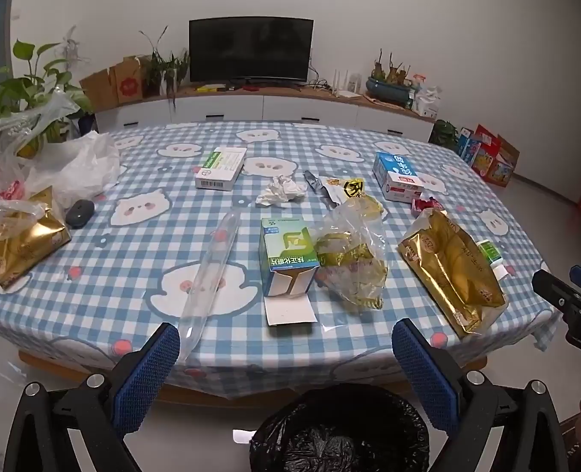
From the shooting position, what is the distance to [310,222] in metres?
0.372

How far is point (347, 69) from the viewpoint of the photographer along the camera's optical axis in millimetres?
1472

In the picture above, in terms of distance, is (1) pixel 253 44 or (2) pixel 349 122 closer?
(1) pixel 253 44

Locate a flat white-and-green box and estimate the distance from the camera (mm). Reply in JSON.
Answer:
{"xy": [221, 167], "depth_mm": 418}

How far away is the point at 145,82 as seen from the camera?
1214 millimetres

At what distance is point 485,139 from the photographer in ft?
5.542

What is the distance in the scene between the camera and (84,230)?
0.317 meters

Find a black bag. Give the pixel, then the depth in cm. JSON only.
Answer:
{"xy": [339, 452], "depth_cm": 47.6}

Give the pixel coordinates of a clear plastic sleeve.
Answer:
[211,272]

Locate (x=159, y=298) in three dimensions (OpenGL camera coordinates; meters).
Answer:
(-0.143, -0.067, -0.258)

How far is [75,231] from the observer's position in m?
0.314

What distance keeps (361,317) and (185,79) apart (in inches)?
68.62

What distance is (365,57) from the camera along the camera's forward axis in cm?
141.0

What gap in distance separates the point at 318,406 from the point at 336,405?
1.93 inches

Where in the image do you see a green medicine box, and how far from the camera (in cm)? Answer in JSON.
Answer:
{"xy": [288, 259], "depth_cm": 25.5}

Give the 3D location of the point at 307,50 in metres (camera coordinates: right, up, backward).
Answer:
(0.107, 1.129, -1.307)

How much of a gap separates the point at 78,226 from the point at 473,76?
2490mm

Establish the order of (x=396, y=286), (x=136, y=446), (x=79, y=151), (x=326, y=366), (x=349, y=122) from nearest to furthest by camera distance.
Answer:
(x=326, y=366)
(x=396, y=286)
(x=79, y=151)
(x=136, y=446)
(x=349, y=122)

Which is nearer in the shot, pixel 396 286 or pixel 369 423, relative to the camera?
pixel 396 286

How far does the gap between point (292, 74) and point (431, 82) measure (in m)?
1.043

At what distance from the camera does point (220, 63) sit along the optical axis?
1.317 meters
